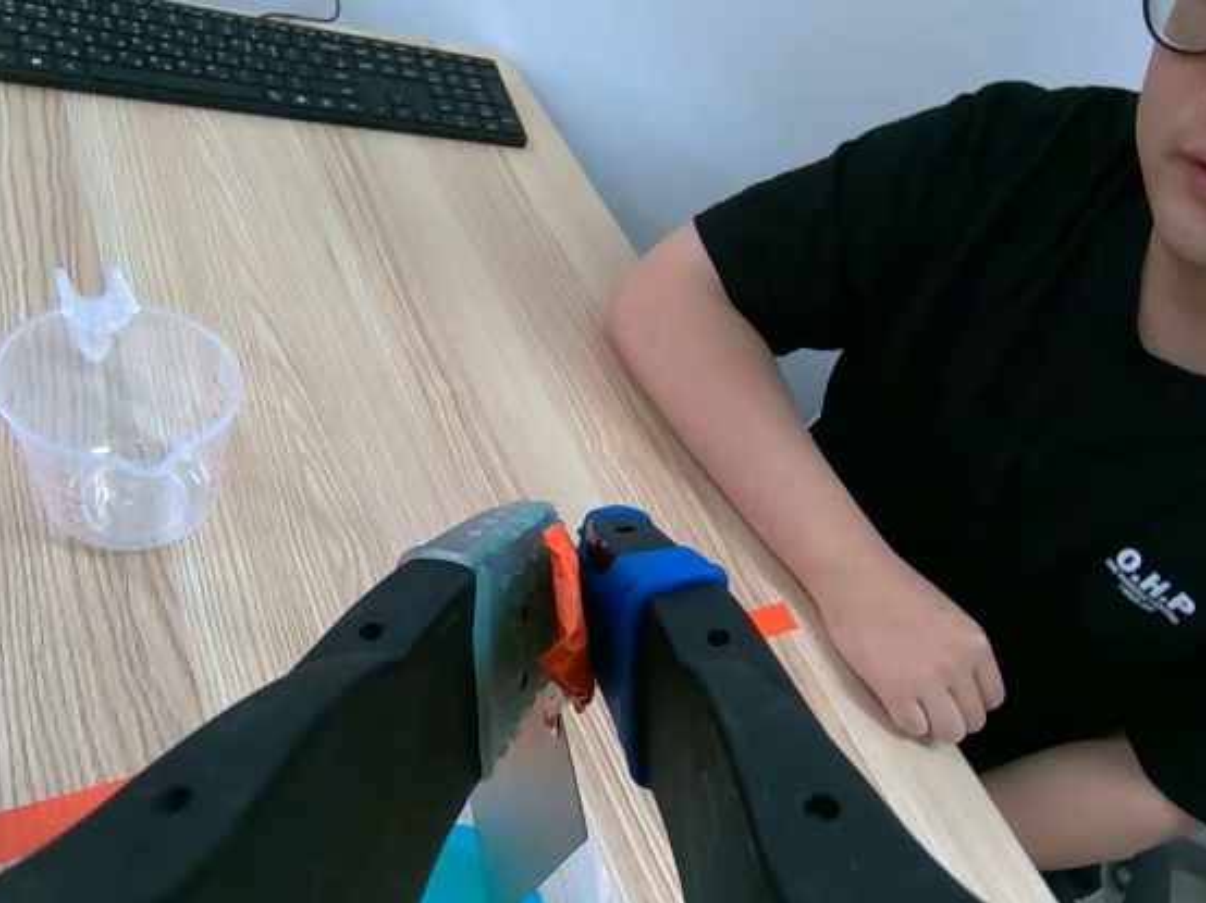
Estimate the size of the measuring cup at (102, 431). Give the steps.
True size ≈ 10.6 cm
Opposite edges: (48, 514), (179, 316)
Apparent size = √((179 - 48)² + (514 - 316)²) = 237 px
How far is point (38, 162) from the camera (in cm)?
53.2
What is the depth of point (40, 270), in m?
0.48
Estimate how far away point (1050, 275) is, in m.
0.52
